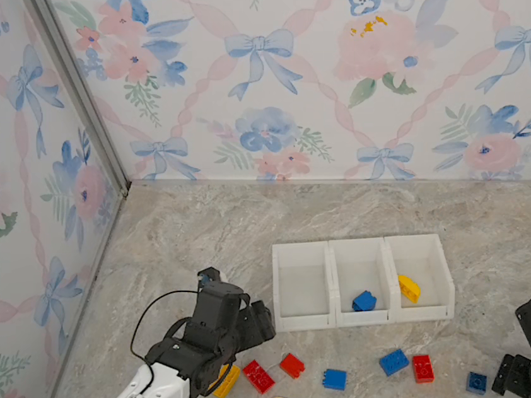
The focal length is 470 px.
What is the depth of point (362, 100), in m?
1.084
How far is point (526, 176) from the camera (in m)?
1.265
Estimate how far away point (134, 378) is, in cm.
55.7
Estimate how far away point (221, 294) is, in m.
0.646
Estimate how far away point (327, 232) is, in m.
1.138
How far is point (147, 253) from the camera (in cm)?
108.7
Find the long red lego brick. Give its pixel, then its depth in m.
(260, 378), 0.886 m
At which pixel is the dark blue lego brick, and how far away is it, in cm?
(477, 383), 88.3 cm
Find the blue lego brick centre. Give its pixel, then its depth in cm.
(332, 379), 90.8 cm
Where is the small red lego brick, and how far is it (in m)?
(289, 363), 0.921 m
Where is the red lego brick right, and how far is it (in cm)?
(422, 364), 91.2 cm
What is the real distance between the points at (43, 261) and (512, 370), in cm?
88.5
